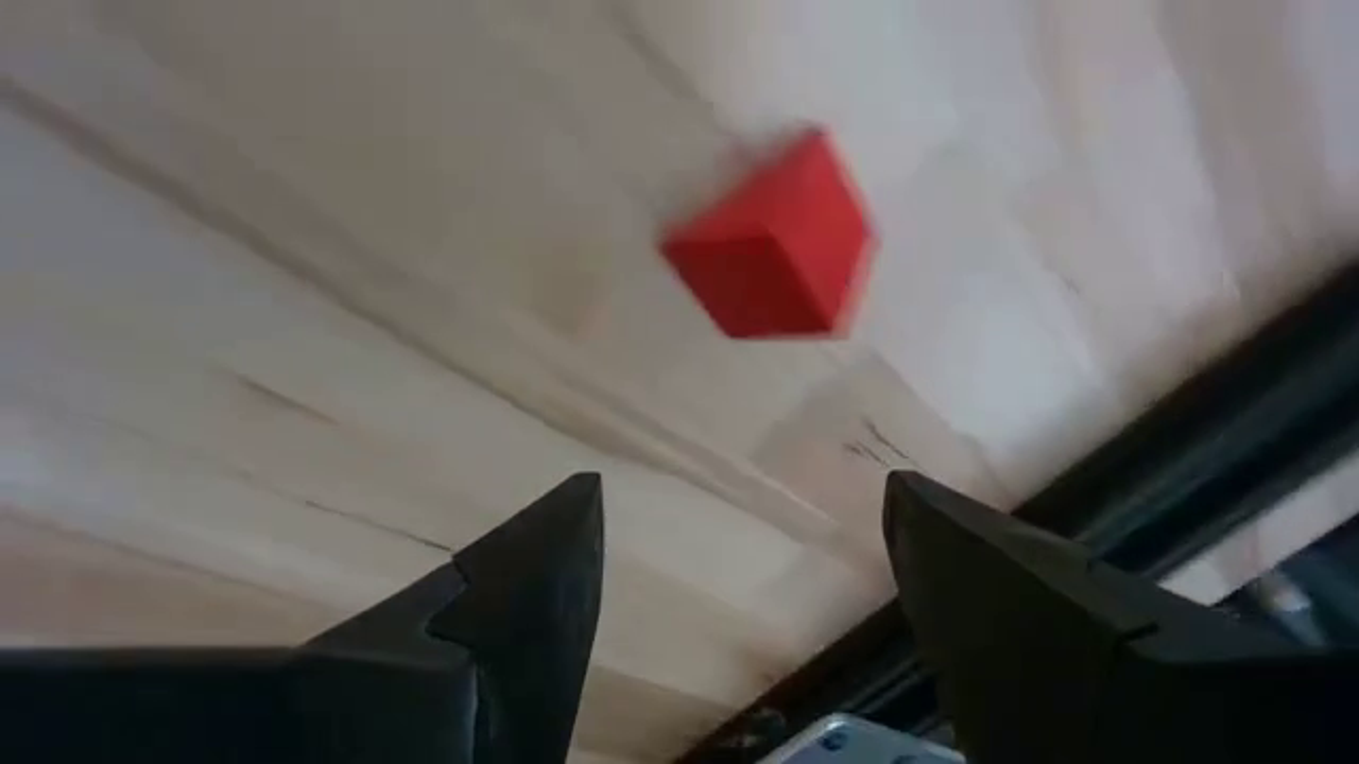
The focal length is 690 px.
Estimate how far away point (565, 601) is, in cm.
8.2
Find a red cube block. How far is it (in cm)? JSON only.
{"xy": [767, 255], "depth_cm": 13.2}
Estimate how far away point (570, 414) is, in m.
0.162
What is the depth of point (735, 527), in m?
0.206
